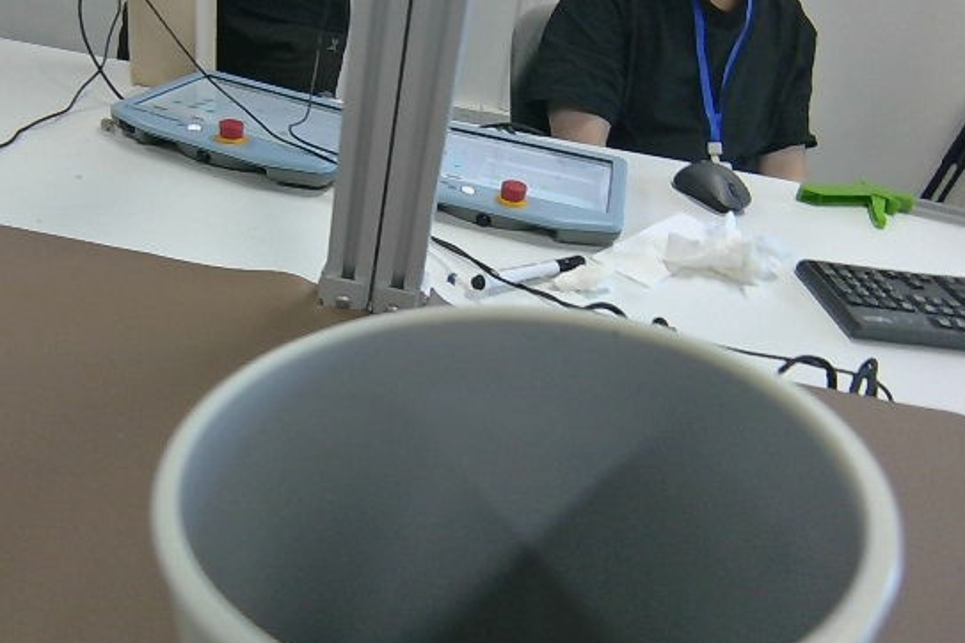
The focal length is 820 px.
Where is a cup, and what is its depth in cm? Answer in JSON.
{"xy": [446, 515], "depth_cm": 14.5}
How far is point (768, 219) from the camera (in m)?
1.04
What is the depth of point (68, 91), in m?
1.10
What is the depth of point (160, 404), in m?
0.44
